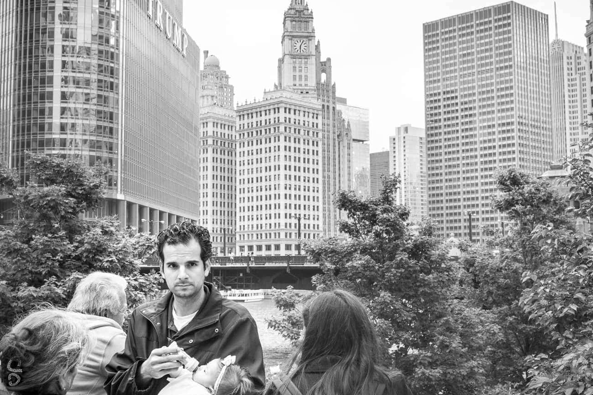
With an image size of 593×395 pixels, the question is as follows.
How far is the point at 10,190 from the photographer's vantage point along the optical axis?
60.9 ft

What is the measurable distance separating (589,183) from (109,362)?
516 cm

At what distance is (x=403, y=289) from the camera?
22750 millimetres

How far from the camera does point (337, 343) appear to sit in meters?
3.13

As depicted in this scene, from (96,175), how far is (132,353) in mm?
15774

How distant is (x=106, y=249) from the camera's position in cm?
1728

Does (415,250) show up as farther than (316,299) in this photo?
Yes

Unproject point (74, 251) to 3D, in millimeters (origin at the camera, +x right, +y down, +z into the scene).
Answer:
(-5889, 1422, 17322)

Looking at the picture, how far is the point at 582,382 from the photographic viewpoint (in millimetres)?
4689

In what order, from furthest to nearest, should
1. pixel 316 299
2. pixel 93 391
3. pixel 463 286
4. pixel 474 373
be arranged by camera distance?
pixel 463 286, pixel 474 373, pixel 93 391, pixel 316 299

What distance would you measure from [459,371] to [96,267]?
1196cm

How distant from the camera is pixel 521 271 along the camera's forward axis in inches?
904

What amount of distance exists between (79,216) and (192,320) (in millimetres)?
16439

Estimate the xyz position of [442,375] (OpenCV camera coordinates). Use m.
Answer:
(4.88, 5.93, 21.14)

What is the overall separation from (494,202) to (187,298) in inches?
845

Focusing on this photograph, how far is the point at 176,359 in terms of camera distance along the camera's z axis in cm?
339

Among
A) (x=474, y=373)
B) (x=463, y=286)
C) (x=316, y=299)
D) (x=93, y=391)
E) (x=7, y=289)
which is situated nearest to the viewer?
(x=316, y=299)

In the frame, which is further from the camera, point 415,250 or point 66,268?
point 415,250

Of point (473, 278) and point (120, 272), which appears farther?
point (473, 278)

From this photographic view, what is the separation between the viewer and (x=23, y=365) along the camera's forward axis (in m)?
2.67

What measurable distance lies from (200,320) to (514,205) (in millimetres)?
21553

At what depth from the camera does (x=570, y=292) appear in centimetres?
725

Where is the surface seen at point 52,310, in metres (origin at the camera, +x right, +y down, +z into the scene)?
(-1.10, 0.51, 2.95)
